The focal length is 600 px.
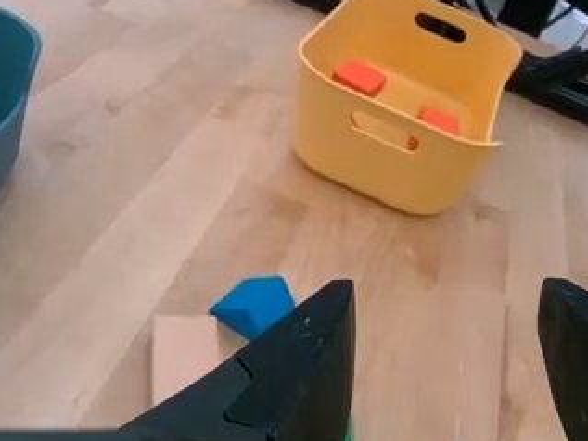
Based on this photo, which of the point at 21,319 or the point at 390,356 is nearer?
the point at 21,319

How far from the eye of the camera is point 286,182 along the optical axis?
399mm

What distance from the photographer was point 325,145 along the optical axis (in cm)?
39.0

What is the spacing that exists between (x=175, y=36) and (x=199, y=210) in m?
0.19

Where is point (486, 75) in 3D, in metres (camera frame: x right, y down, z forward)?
(0.165, -0.125, 0.494)

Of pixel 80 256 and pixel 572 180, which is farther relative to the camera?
pixel 572 180

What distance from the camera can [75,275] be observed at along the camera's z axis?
31.2 centimetres

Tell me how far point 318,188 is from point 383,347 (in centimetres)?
12.5

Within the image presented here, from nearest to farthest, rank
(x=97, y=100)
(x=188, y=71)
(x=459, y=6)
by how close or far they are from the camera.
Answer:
(x=97, y=100) → (x=188, y=71) → (x=459, y=6)

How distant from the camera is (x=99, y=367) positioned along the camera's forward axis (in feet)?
0.92

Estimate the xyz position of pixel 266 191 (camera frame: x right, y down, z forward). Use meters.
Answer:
(-0.016, -0.018, 0.389)

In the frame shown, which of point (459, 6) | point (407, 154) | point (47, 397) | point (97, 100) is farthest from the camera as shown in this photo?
point (459, 6)

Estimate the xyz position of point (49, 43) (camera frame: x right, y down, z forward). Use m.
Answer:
(-0.167, -0.123, 0.444)

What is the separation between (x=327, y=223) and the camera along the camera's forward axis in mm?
380

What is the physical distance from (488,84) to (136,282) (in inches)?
13.05

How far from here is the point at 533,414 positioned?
12.23 inches

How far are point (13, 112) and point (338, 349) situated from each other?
0.883 ft

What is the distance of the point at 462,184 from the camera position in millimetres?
379

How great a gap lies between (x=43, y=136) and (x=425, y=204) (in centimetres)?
23.5

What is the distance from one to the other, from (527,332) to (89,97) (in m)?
0.32

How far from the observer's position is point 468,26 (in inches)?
19.36

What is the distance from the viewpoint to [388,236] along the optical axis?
15.17 inches

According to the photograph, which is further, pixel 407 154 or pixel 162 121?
pixel 162 121
